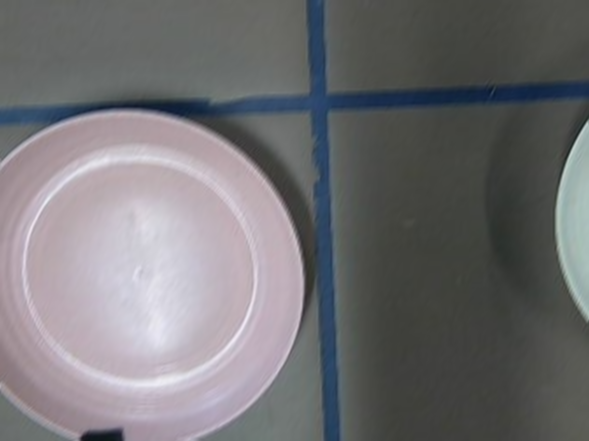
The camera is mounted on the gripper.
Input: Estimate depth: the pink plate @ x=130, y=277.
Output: Around 19.8in.
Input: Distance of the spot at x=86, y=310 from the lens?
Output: Estimated at 19.9in.
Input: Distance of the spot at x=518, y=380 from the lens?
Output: Depth: 19.9in.
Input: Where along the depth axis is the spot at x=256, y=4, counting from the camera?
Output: I'd say 18.4in.
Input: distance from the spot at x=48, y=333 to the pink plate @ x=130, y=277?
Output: Just about 2.4in.
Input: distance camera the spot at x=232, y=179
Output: Somewhere near 19.0in.
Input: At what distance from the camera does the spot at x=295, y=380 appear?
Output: Its depth is about 20.2in.
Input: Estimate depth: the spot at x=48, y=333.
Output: Somewhere near 20.0in.
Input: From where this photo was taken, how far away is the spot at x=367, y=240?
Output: Close to 19.4in.
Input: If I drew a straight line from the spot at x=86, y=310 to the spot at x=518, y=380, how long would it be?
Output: It's about 10.5in.
